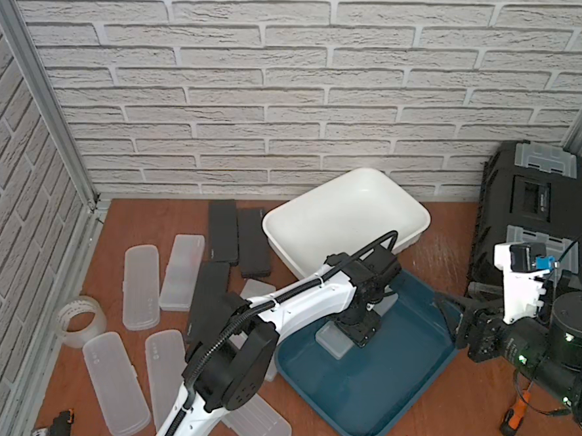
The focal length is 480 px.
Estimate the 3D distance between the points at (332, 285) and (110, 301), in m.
0.574
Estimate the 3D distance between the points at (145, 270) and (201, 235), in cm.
15.0
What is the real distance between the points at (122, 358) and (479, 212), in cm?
82.7
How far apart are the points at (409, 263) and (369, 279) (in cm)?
41.7
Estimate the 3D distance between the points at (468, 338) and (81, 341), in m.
0.751
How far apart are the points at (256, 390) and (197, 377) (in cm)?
7.8
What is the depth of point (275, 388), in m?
0.916
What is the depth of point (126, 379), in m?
0.921
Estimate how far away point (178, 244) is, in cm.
111.0
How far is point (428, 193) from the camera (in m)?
1.272
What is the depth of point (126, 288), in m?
1.040
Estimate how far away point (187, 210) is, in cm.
122.2
